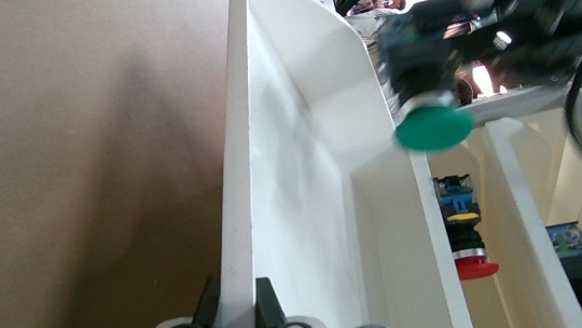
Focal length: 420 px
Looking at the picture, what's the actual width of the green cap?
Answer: Around 1.9 inches
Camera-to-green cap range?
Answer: Around 10.3 inches
